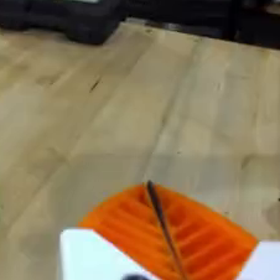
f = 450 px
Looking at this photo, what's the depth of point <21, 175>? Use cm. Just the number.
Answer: 46.6
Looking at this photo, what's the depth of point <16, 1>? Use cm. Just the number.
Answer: 83.9
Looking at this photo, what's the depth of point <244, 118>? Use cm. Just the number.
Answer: 66.5
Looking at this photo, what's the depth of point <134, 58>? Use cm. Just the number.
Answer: 80.6
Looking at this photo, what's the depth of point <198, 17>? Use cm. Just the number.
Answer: 199.6
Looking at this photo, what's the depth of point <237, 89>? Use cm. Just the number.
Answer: 74.7
